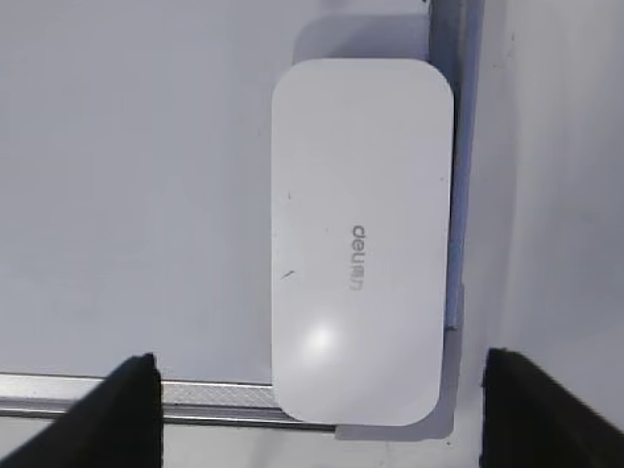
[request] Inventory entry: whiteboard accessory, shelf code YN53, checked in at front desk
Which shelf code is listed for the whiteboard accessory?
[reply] YN53
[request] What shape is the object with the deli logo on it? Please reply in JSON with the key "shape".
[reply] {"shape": "rectangle with rounded corners"}
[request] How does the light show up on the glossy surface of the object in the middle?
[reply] As a bright spot near its lower end
[request] Is the eraser @ (x=359, y=243) positioned to the left or right of the gripper in this frame?
[reply] right
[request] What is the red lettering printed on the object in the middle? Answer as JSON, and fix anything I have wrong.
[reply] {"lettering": "deli, followed by Chinese characters", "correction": "the lettering is grey, not red"}
